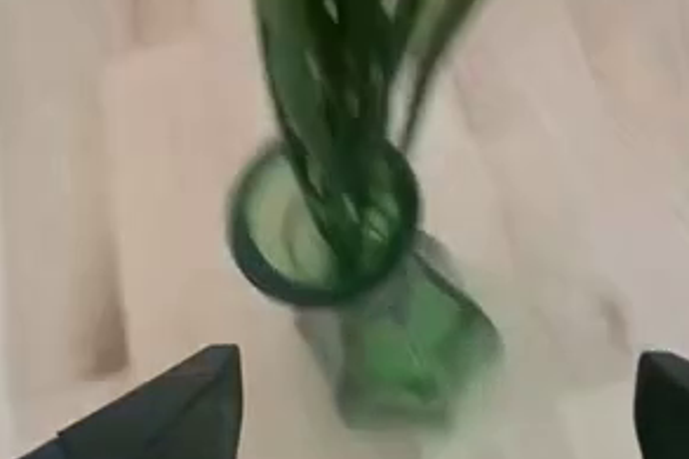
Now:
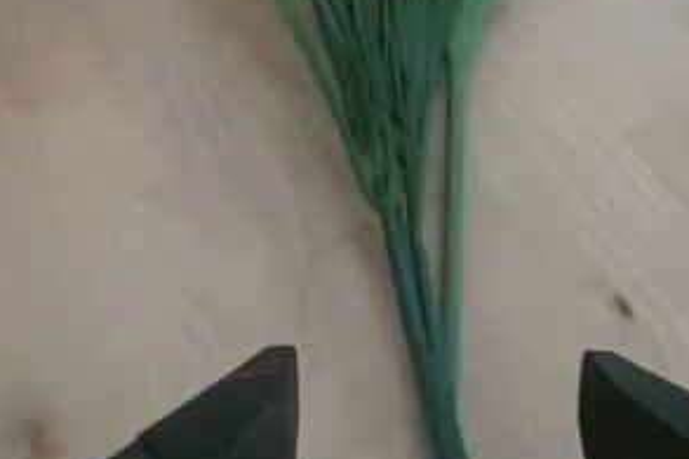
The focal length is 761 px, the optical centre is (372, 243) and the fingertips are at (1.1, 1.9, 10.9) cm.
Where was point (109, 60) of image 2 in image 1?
[662, 50]
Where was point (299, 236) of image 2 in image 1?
out of view
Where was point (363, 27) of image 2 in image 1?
out of view
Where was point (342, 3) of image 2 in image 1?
out of view
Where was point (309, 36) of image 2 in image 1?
out of view
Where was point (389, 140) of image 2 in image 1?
out of view
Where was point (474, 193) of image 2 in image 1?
out of view
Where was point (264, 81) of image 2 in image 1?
out of view
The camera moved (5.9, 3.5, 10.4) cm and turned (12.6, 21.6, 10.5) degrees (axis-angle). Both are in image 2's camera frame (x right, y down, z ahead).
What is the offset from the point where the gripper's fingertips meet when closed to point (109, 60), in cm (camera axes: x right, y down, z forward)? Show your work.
In image 1: (662, 50)
Lens distortion: small
Without the rotation = (662, 50) rotated by (-12.6, -21.6, -10.5) degrees = (337, 209)
Shift in x = 337 - 109 = 228 px
Pixels from centre = 337 - 372 = -35 px
Depth = (focal length · move right - pixels from centre · move ahead) / shift = (761 · 5.9 - (-35) · 10.4) / 228 = (4489.9 - (-364)) / 228 = 4853.9 / 228 = 21.3 cm
Right of the camera = (x - centre x) · depth / focal length = (109 - 372) · 21.3 / 761 = -7.4 cm
Down from the camera = (y - centre y) · depth / focal length = (60 - 243) · 21.3 / 761 = -5.1 cm
Offset = (right, down, depth) - fingertips = (-7.4, -5.1, 21.3) - (1.1, 1.9, 10.9) = (-8.5, -7.0, 10.4) cm
Between the fingers? no
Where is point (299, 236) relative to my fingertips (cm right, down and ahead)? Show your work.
In image 1: out of view, so can't triangulate
Depth by eye ≈ 18.4 cm
Right of the camera = (x - centre x) · depth / focal length = (299 - 372) · 18.4 / 761 = -1.8 cm
Down from the camera = (y - centre y) · depth / focal length = (236 - 243) · 18.4 / 761 = -0.2 cm
Offset = (right, down, depth) - fingertips = (-1.8, -0.2, 18.4) - (1.1, 1.9, 10.9) = (-2.9, -2.1, 7.5) cm
Between the fingers? no
